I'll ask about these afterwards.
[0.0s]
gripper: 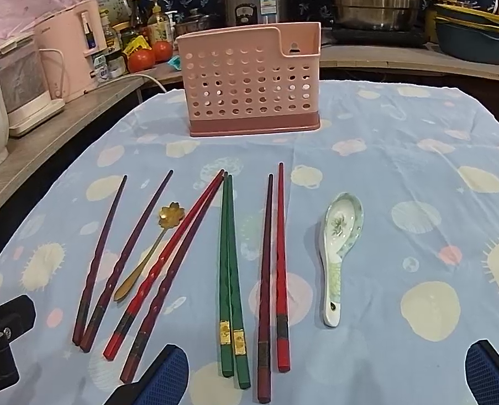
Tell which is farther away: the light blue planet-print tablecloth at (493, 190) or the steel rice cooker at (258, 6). steel rice cooker
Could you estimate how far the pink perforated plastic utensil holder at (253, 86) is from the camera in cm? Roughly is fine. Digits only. 43
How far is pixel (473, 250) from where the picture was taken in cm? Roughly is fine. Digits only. 23
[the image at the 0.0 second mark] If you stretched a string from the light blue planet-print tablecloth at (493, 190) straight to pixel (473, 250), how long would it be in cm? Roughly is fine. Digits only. 11
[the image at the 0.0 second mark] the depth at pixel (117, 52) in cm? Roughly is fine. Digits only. 97
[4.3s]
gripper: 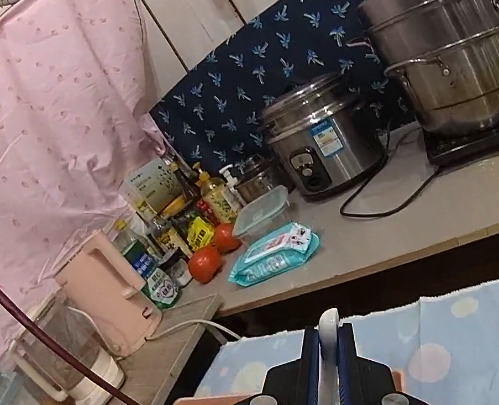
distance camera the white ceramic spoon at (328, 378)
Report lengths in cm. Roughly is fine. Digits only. 11
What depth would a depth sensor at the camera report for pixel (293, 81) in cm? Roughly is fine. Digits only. 97
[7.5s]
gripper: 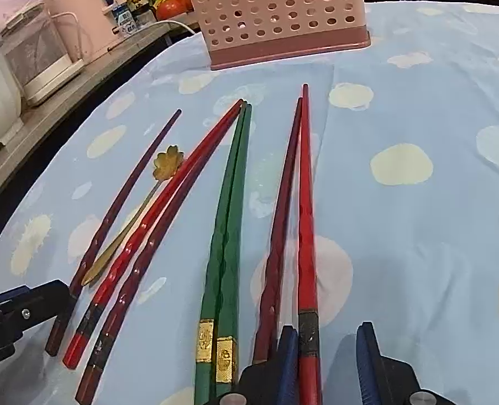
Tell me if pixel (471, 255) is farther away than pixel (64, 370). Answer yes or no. No
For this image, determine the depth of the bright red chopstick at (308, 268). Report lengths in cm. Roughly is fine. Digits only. 14
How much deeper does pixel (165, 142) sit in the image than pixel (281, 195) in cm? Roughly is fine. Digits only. 10
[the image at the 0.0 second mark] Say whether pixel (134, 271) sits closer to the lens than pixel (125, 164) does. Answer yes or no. Yes
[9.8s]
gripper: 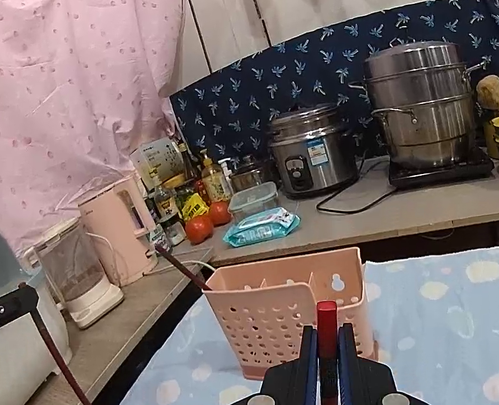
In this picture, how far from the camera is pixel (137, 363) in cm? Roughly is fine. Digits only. 56
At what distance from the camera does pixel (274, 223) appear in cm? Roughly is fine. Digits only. 82
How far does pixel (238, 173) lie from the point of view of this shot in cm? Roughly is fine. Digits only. 125
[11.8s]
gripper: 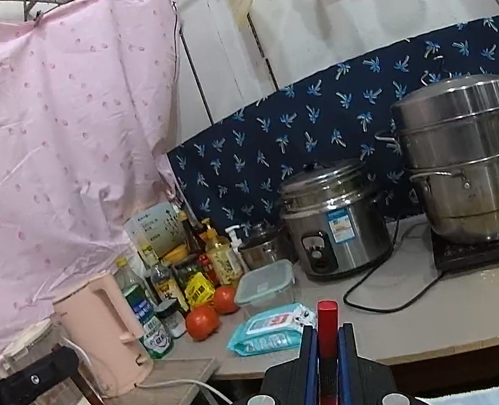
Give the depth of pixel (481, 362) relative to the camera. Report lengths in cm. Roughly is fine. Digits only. 42
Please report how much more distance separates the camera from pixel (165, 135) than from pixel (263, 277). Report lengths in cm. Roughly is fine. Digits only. 42
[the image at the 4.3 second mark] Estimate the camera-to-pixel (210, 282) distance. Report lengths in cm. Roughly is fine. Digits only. 79
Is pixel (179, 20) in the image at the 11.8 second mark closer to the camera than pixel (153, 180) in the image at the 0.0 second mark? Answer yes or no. No
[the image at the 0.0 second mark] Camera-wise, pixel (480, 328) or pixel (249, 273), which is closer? pixel (480, 328)
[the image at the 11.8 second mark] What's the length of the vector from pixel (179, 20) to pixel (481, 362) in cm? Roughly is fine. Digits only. 144
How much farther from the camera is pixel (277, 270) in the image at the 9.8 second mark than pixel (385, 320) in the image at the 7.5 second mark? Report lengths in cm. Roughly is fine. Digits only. 30
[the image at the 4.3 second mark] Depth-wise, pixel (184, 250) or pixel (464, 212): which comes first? pixel (464, 212)
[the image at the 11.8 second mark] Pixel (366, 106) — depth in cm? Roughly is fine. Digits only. 91
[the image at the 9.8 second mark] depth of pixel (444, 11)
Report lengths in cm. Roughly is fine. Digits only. 88
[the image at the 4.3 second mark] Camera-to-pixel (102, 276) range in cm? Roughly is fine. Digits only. 65
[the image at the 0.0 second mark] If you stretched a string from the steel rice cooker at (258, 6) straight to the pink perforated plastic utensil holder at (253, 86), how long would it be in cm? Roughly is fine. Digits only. 67
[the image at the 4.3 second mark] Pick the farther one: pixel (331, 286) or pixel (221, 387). pixel (331, 286)
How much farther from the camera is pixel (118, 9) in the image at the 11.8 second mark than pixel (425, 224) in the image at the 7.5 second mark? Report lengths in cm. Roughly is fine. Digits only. 90
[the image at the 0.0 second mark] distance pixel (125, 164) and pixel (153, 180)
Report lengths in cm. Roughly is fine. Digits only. 8
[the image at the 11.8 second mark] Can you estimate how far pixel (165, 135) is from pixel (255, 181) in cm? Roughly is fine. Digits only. 40
